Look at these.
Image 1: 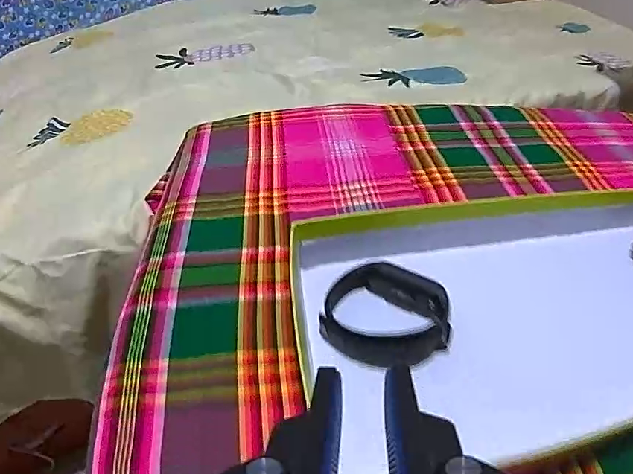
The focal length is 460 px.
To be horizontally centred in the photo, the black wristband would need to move left.
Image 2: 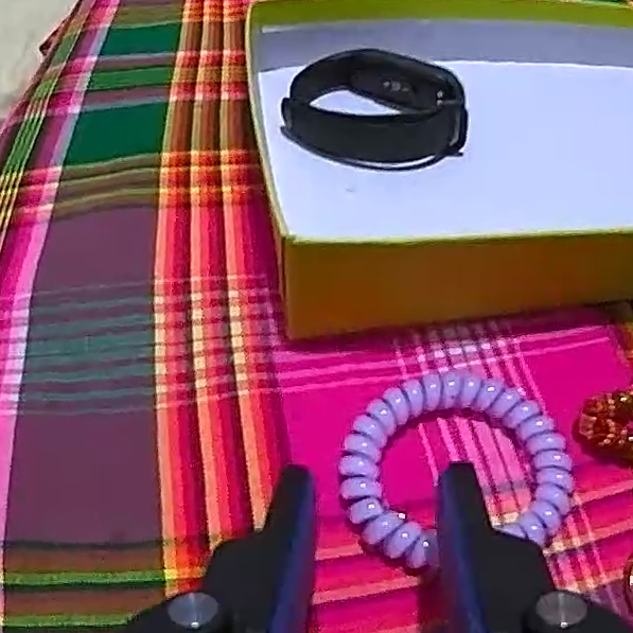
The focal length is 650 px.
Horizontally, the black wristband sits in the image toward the right.
